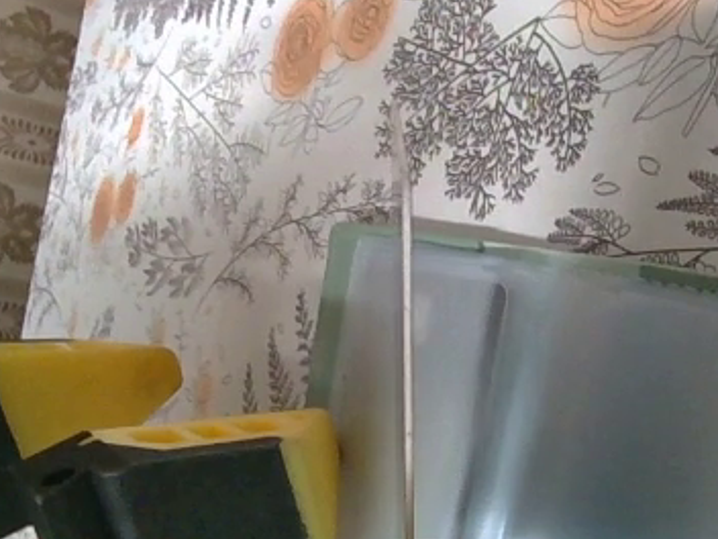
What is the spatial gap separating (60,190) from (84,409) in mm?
326

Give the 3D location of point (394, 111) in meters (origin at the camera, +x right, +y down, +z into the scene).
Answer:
(0.010, -0.045, 0.226)

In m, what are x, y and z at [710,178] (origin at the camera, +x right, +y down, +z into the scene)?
(0.062, -0.016, 0.137)

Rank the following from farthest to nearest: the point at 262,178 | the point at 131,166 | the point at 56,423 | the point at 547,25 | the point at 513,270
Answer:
1. the point at 131,166
2. the point at 262,178
3. the point at 56,423
4. the point at 547,25
5. the point at 513,270

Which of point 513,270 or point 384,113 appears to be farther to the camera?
point 384,113

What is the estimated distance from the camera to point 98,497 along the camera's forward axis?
0.15 metres

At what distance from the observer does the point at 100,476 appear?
0.477ft

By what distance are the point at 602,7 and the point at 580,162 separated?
0.03m

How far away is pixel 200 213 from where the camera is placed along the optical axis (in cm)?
33.1

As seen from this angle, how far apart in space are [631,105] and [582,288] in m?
0.05

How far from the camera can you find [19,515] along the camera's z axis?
0.25m

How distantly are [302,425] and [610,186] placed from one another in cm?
8.5

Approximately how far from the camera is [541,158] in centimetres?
17.3

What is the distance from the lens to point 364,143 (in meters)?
0.23

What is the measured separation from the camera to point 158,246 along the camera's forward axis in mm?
367

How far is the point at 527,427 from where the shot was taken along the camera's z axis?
0.440 ft

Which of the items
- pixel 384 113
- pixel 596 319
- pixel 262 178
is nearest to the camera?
pixel 596 319

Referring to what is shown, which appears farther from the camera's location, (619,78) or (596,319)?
(619,78)

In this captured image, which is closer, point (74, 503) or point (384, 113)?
point (74, 503)

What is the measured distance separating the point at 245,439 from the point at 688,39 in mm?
117

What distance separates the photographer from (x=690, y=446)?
0.11 metres

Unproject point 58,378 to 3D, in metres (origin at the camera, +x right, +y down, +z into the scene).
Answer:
(-0.094, 0.034, 0.255)
